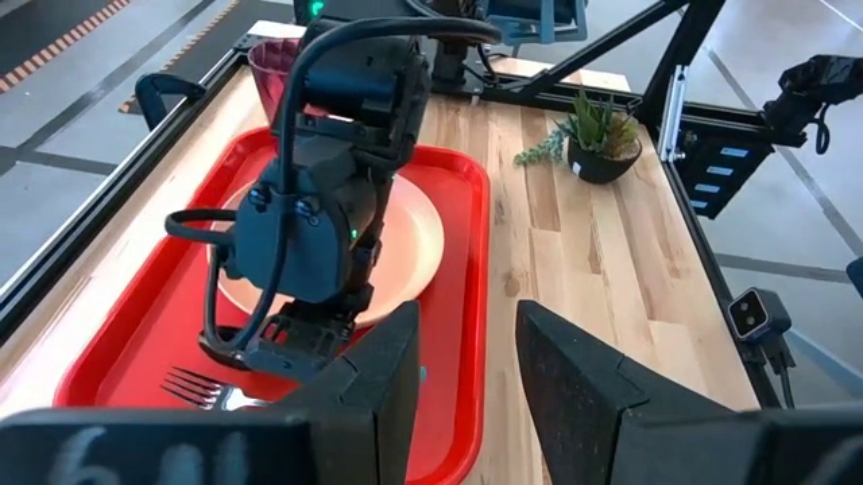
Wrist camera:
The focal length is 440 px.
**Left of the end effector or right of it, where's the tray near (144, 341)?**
Left.

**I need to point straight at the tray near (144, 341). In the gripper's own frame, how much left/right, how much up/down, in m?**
0.284 m left and 0.169 m down.

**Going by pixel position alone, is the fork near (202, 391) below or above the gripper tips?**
Below.

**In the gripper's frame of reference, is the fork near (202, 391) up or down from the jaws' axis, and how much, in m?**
0.195 m down.

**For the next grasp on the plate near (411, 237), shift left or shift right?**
Left.

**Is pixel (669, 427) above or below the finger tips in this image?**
Below.

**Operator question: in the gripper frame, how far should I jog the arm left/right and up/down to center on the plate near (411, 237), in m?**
0.038 m left and 0.113 m down.

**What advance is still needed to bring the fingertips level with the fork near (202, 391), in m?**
0.218 m.

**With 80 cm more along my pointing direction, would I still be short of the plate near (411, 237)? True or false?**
False.

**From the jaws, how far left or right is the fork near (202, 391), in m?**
0.215 m left.

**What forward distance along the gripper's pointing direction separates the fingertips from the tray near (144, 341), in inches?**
10.1 in.

